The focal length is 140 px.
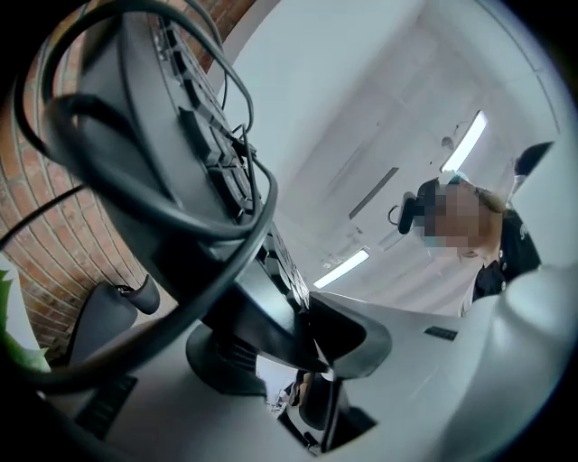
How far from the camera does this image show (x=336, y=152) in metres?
1.662

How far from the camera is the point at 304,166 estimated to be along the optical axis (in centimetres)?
186.7

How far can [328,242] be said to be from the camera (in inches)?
84.17

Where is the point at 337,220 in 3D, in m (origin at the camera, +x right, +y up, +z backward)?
(0.787, 0.111, -2.090)

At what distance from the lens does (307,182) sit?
1969mm

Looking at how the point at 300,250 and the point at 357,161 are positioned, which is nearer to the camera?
the point at 357,161

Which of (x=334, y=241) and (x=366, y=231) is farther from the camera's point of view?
(x=334, y=241)

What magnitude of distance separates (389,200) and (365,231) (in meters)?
0.498

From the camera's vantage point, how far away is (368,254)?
183.5 cm

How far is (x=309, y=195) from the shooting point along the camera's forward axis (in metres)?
2.053

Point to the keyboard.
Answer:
(145, 118)

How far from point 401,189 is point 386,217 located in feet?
1.214

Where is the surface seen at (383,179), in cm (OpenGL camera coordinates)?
(120.1, 61.0, -145.8)

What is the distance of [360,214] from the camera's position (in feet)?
5.191

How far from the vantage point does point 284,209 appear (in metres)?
2.272

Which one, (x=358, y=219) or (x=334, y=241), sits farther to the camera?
(x=334, y=241)

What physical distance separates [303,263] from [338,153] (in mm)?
1812

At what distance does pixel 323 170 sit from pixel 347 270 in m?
1.600
